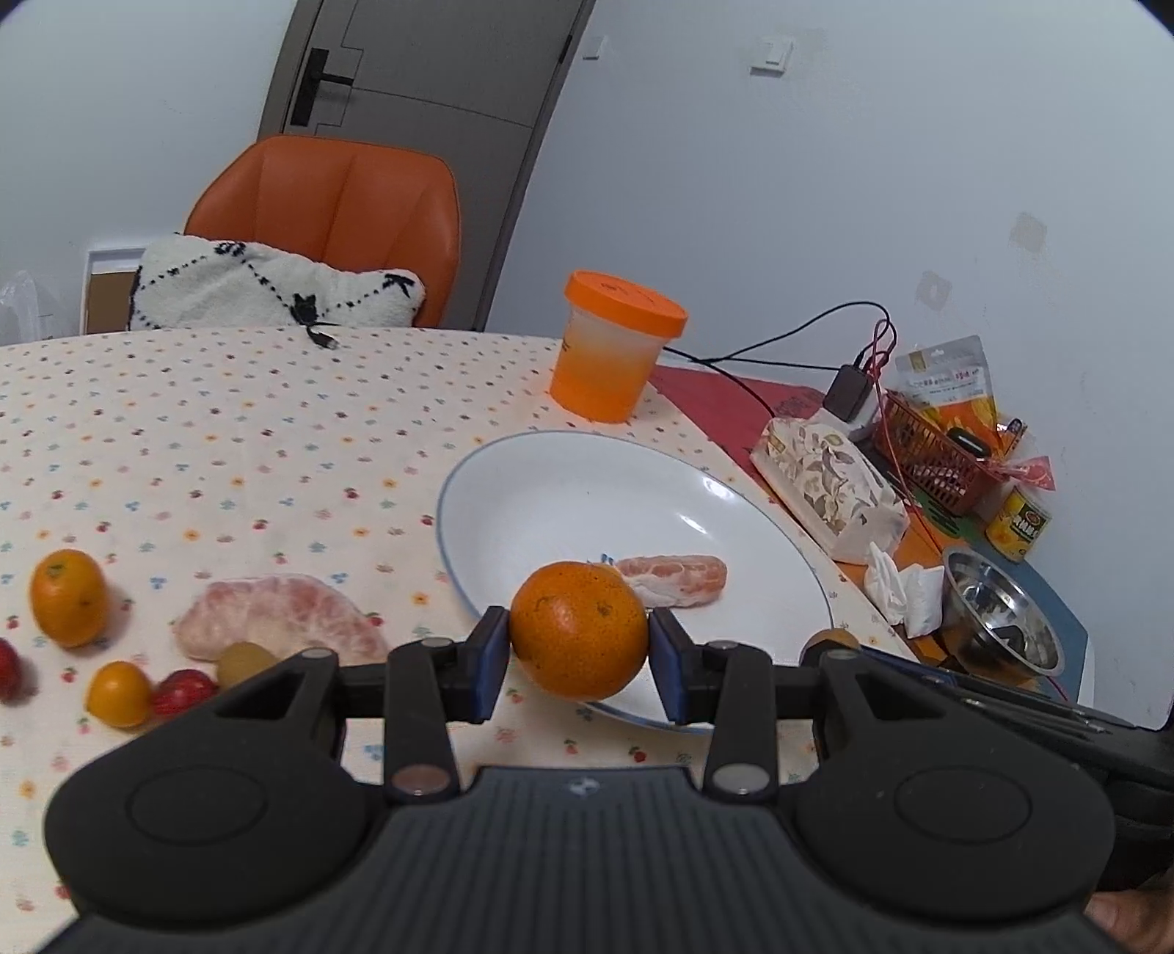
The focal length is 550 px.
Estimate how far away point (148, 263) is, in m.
0.563
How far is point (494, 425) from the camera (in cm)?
38.4
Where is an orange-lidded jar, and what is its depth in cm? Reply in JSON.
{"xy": [621, 323], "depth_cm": 39.7}
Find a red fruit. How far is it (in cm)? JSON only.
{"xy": [185, 687], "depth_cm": 13.7}
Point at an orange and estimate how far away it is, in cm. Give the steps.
Location: (577, 621)
Edges: (578, 563), (578, 700)
Size in the image = 700 − 563 = 137 px
Physical size ≈ 3.8 cm
Depth = focal length × physical size ÷ size in the image = 550 × 3.8 ÷ 137 = 15.3 cm
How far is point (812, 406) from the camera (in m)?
0.749
